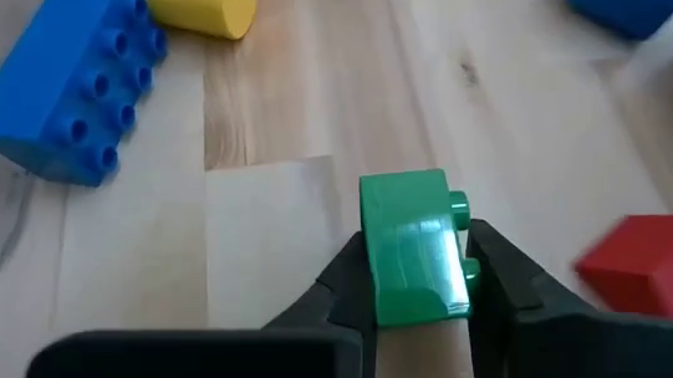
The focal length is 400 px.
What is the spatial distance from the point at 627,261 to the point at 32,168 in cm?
17.8

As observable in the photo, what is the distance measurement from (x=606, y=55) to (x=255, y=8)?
0.15 meters

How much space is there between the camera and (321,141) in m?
0.14

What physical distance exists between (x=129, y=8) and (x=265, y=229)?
0.269 feet

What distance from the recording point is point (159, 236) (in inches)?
5.06

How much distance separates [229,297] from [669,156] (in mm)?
160

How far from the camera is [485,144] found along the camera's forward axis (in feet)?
0.46

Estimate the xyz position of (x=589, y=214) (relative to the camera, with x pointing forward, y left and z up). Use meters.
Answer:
(0.129, -0.085, -0.009)

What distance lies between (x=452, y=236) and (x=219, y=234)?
0.08 metres

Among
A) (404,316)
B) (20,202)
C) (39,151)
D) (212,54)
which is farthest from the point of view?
(212,54)

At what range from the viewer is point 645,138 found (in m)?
0.14

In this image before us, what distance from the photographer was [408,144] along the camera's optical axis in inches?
5.51

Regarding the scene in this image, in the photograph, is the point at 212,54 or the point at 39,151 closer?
the point at 39,151

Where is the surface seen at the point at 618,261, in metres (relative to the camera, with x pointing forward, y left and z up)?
(0.113, -0.084, -0.022)

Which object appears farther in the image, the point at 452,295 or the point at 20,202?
the point at 20,202

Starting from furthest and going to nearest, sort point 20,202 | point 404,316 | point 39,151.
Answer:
point 20,202
point 39,151
point 404,316

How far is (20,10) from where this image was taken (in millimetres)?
164

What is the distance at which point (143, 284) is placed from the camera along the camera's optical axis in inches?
4.85

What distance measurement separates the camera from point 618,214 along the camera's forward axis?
12.9 centimetres

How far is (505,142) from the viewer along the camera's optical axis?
5.51 inches

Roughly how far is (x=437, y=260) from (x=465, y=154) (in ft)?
0.23

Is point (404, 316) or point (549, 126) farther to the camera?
point (549, 126)

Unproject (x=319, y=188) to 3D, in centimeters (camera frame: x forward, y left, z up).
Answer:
(13.4, 0.5, 0.0)
